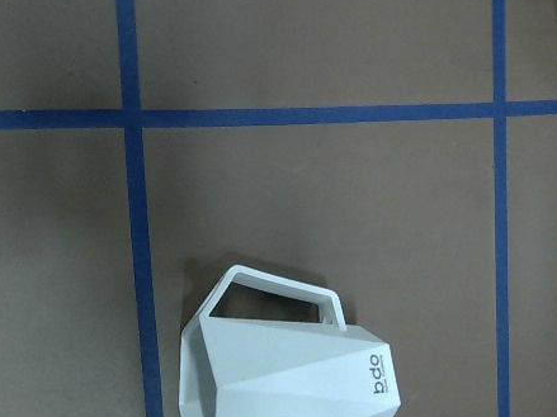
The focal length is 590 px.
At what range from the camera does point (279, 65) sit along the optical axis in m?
0.350

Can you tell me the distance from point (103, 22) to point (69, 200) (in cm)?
9.8

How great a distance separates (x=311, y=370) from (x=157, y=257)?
0.108 meters

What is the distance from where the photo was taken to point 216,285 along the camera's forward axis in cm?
33.4

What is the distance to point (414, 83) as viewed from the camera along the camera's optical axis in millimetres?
378

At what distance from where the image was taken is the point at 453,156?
15.34 inches

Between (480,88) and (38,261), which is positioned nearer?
(38,261)

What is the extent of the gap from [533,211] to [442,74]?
4.61 inches

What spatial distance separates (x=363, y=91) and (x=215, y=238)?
0.129m

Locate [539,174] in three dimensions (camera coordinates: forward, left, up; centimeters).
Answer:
(41.1, -18.1, 2.4)

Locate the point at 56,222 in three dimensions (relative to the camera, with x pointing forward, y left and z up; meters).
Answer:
(0.315, 0.120, -0.008)

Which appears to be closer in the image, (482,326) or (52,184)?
(52,184)

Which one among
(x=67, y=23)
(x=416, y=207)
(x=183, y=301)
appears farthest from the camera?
(x=416, y=207)

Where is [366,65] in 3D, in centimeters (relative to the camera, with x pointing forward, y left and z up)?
(36.7, -5.4, 8.8)

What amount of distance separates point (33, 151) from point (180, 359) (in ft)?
0.464

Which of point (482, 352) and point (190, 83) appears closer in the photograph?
point (190, 83)

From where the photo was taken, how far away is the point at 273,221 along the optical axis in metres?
0.353

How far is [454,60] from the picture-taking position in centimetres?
38.6

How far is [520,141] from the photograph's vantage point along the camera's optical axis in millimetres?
405

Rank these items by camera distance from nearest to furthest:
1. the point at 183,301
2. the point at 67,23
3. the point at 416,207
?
1. the point at 67,23
2. the point at 183,301
3. the point at 416,207

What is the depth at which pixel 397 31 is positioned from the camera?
372 mm

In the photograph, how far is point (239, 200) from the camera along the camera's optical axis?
346 millimetres

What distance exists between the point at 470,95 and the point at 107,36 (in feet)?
0.757
